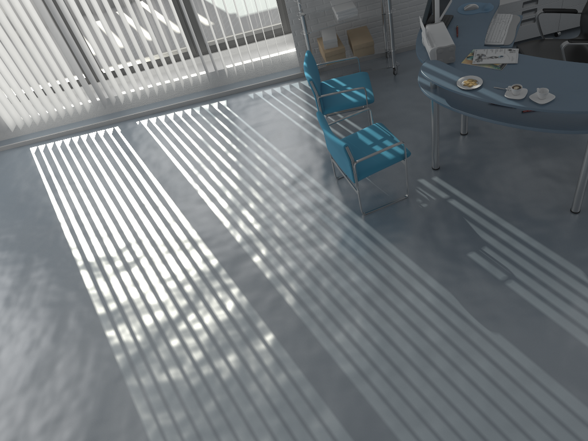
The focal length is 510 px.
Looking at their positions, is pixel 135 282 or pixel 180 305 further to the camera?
pixel 135 282

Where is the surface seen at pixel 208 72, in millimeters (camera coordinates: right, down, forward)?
(-937, -1625, 5596)

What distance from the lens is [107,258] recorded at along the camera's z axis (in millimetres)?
4189

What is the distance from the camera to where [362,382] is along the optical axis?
299 cm

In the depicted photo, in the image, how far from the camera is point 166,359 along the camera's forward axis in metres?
3.39

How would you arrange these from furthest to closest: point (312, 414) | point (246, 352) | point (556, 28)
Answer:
1. point (556, 28)
2. point (246, 352)
3. point (312, 414)

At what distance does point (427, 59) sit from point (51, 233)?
3.52 metres

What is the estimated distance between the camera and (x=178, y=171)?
4805mm

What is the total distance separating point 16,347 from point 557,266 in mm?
3806

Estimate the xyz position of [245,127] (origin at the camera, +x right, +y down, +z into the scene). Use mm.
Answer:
(-484, -932, 5084)

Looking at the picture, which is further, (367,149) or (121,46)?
(121,46)

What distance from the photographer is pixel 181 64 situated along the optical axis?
5.84 meters

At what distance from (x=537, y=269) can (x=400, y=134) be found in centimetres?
175

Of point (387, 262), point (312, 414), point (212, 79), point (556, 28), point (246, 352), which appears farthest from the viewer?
point (212, 79)

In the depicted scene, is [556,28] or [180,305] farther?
[556,28]

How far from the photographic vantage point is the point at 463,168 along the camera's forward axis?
13.2 ft

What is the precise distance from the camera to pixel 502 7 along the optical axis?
4750 mm

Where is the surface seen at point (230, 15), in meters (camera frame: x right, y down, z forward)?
(-0.70, -2.25, 5.59)

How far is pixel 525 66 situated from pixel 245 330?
263 centimetres

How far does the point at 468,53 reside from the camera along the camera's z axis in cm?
378

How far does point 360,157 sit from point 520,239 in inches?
49.2

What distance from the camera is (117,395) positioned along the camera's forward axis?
328 cm

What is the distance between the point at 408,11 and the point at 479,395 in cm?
389
